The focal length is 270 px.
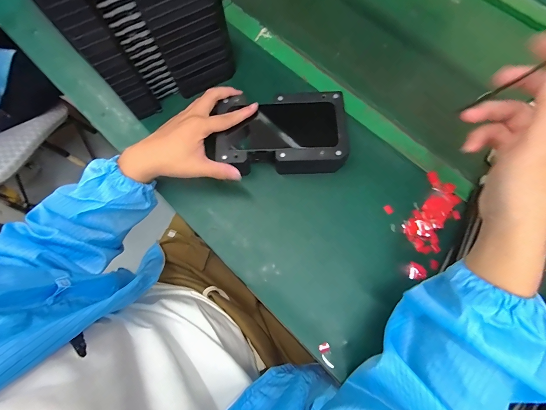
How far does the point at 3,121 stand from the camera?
741mm

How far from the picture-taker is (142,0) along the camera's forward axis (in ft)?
1.010

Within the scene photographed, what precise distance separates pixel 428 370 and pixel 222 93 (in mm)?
409

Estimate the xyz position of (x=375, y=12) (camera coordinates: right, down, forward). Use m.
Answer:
(0.191, -0.357, 0.500)

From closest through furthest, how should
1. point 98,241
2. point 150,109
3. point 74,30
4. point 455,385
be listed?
point 455,385 < point 74,30 < point 98,241 < point 150,109

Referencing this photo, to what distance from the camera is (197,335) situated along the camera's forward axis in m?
0.375

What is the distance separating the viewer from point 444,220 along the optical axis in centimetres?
38.6

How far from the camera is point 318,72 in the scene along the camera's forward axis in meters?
0.471

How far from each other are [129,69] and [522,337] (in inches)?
20.04

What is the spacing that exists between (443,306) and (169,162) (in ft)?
1.134

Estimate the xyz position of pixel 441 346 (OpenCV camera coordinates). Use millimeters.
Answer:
(156, 131, 249)

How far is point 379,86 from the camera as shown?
19.71 inches

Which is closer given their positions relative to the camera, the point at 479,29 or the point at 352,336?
the point at 352,336

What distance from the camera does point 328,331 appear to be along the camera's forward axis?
0.358 m

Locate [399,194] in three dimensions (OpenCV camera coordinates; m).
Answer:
(0.192, -0.016, 0.408)

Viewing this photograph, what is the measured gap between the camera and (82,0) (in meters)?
0.276

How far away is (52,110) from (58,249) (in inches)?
29.36

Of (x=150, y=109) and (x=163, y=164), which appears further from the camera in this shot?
(x=150, y=109)

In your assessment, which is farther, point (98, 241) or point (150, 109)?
point (150, 109)

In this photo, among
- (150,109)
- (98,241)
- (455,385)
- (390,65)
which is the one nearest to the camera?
(455,385)

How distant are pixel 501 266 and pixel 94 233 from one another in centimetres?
44.9

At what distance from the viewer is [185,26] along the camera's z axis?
355mm

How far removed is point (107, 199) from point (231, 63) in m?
0.290
